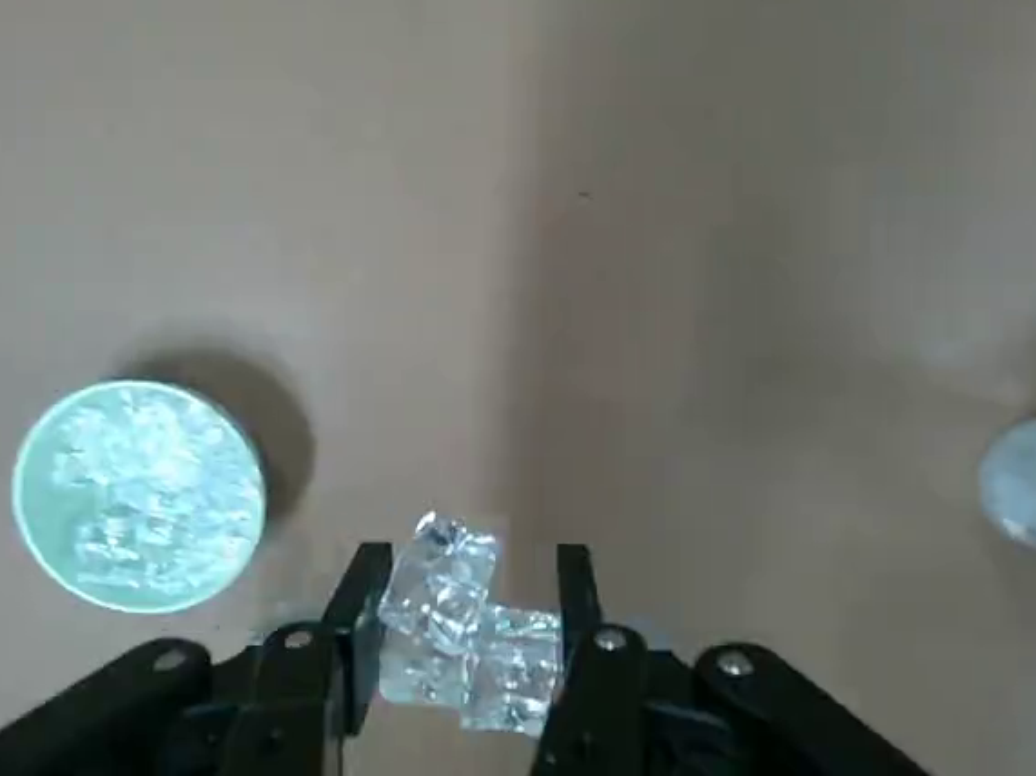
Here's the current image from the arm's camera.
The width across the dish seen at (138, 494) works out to 13.9 cm.
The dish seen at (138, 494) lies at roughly 40.7 cm from the camera.
